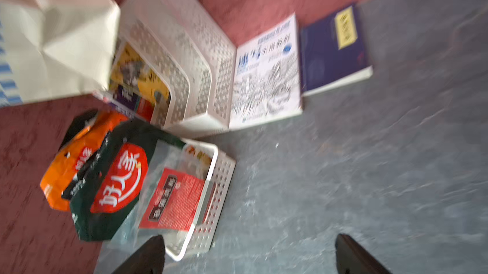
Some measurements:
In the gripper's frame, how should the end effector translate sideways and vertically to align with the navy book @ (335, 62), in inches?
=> right: 7.0, up: 1.5
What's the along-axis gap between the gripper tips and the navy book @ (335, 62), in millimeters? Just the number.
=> 355
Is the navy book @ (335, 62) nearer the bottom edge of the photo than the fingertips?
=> no
